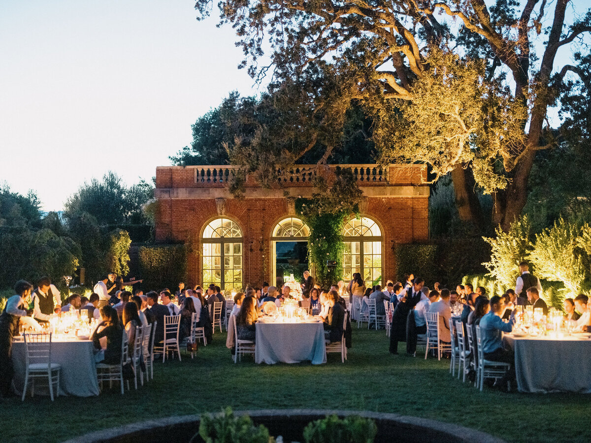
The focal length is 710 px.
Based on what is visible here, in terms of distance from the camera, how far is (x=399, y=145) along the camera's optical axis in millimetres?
19578

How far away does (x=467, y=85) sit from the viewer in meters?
17.0

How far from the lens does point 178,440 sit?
6.11 m

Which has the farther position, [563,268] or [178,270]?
[178,270]

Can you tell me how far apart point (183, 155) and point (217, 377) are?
26722mm

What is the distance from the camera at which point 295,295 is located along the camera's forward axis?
58.2 feet

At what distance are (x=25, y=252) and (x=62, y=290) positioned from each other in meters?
1.66

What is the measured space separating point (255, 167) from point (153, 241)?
6338 millimetres

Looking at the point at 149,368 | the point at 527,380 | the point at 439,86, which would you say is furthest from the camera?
the point at 439,86

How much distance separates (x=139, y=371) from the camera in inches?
378

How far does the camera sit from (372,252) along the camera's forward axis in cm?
2434

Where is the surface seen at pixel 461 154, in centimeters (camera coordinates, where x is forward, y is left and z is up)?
(1845, -432, 174)

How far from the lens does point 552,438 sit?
6441 mm

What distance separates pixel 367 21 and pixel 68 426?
14.6 m

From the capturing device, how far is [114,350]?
8.95 metres

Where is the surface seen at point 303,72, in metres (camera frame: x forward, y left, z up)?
(19.05, -0.21, 4.02)

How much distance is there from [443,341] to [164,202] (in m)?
14.1

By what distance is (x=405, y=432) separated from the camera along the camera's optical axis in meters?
6.06

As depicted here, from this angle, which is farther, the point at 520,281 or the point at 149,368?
the point at 520,281

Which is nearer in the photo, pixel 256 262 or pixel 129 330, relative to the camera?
pixel 129 330

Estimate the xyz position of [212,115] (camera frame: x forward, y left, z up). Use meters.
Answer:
(34.31, 4.02, 5.14)

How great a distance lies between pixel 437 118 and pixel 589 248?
19.0ft

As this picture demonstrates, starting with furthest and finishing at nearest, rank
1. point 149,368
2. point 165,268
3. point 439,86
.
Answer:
point 165,268, point 439,86, point 149,368
